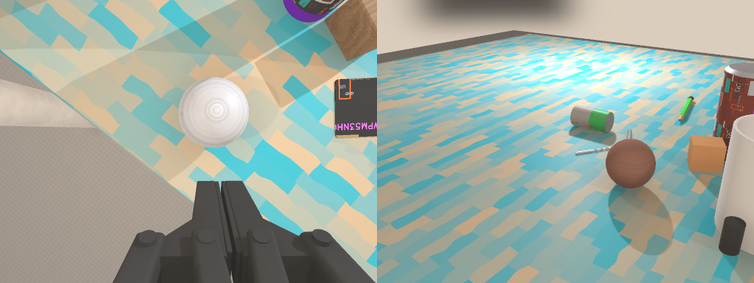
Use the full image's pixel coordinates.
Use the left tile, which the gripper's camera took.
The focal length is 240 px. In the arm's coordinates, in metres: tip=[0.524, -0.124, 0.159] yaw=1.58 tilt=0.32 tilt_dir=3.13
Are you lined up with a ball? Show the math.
Ball: pixel (213, 112)
Where the gripper would land: (203, 157)
Offset right in the picture ≈ 0.004 m
Offset up in the picture ≈ 0.038 m
Picture right, in the arm's axes = (cos(yaw), sin(yaw)) = (cos(1.58), sin(1.58)) = (-0.009, 1.000)
Picture up, in the arm's axes = (-sin(yaw), cos(yaw)) = (-1.000, -0.009)
Move = offset right × picture right + offset up × picture up = 0.004 × (-0.009, 1.000) + 0.038 × (-1.000, -0.009) = (-0.038, 0.004) m
Target = tip + move = (0.524, -0.124) + (-0.038, 0.004) = (0.486, -0.120) m
Length of the move = √((-0.038)² + 0.004²) = 0.038 m
Lined up (within 0.02 m)? 0.038 ≥ 0.02, so no
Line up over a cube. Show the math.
Cube: pixel (354, 27)
Where the gripper would land: (203, 157)
Offset right in the picture ≈ 0.121 m
Offset up in the picture ≈ 0.106 m
Picture right, in the arm's axes = (cos(yaw), sin(yaw)) = (cos(1.58), sin(1.58)) = (-0.009, 1.000)
Picture up, in the arm's axes = (-sin(yaw), cos(yaw)) = (-1.000, -0.009)
Move = offset right × picture right + offset up × picture up = 0.121 × (-0.009, 1.000) + 0.106 × (-1.000, -0.009) = (-0.107, 0.120) m
Target = tip + move = (0.524, -0.124) + (-0.107, 0.120) = (0.417, -0.004) m
Length of the move = √((-0.107)² + 0.120²) = 0.161 m
Lined up to begin with (within 0.02 m)? 0.161 ≥ 0.02, so no
